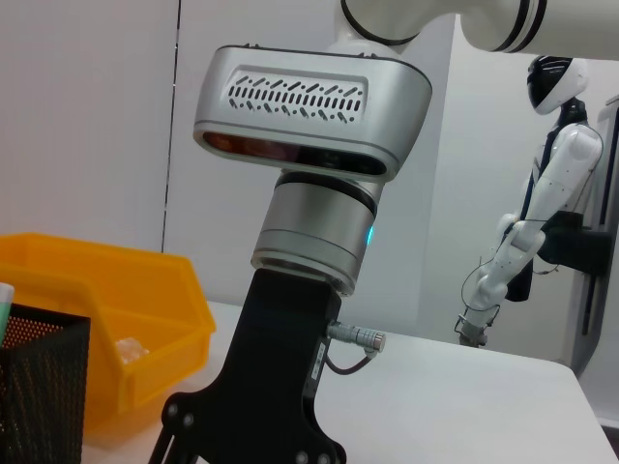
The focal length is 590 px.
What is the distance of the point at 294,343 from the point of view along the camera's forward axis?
0.287 meters

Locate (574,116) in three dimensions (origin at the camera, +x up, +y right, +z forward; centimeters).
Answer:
(38.1, 87.0, 191.5)

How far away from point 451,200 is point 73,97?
197.4 centimetres

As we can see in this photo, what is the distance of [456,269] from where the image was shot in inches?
97.56

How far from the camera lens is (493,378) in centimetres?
66.4

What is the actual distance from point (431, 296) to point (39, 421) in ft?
7.531

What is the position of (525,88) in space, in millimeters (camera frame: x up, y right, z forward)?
(582, 882, 2360)

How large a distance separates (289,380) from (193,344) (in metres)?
0.248

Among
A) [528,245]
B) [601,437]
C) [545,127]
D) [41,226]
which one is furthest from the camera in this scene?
[545,127]

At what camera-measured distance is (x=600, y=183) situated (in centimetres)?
197.1

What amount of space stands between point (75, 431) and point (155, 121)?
573 mm

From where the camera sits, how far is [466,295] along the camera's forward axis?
206.2 centimetres

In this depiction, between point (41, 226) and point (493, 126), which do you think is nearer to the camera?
point (41, 226)

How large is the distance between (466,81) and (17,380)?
2.349 metres

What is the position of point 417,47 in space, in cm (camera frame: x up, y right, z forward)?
(25.6, 15.6, 81.1)

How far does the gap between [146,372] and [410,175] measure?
0.504m

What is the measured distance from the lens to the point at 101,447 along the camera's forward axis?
1.414 feet

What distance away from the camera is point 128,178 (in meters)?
0.812

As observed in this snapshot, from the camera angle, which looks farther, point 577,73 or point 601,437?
point 577,73

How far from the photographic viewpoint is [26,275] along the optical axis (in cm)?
43.3

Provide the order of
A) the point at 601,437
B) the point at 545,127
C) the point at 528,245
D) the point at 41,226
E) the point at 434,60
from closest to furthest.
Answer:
the point at 601,437
the point at 41,226
the point at 434,60
the point at 528,245
the point at 545,127

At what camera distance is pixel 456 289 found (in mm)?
2487

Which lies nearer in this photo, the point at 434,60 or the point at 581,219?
the point at 434,60
